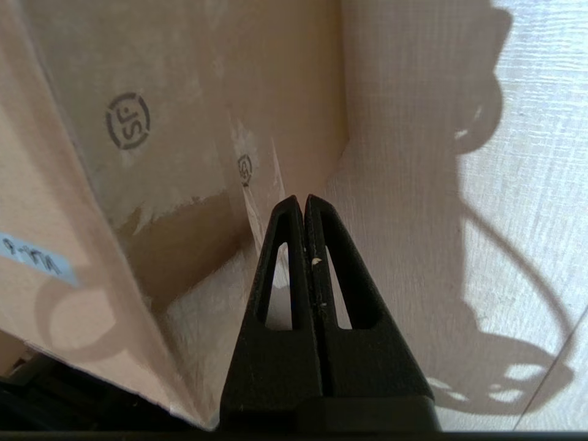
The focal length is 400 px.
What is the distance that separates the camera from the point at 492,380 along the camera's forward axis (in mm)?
351

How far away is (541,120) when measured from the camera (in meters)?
0.20

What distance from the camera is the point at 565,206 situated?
0.23m

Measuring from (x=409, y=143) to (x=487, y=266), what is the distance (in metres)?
0.11

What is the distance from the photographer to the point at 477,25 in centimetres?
18.2

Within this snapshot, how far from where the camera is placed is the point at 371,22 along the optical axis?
7.74 inches

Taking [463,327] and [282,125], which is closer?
[282,125]

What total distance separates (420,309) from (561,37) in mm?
215

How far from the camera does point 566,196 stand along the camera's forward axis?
22.3 centimetres

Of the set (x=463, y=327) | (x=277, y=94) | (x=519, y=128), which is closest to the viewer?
(x=277, y=94)

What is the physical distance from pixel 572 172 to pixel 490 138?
1.77 inches

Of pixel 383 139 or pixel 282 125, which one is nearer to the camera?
pixel 282 125

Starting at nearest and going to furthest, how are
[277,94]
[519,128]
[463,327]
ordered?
[277,94] < [519,128] < [463,327]

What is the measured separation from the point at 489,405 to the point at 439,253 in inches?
7.65

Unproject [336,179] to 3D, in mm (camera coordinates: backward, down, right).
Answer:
(-271, -28, 28)

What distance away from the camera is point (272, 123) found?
0.480 ft

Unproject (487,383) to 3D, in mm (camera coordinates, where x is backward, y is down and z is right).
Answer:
(-357, 144, 170)

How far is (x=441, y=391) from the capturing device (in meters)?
0.39

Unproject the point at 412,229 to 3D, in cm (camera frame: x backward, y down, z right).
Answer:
(-27.8, 0.7, 8.1)

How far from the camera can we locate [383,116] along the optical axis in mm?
229

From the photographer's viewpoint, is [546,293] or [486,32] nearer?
[486,32]

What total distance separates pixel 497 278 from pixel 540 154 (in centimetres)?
10.1

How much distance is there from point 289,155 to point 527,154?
0.14 metres
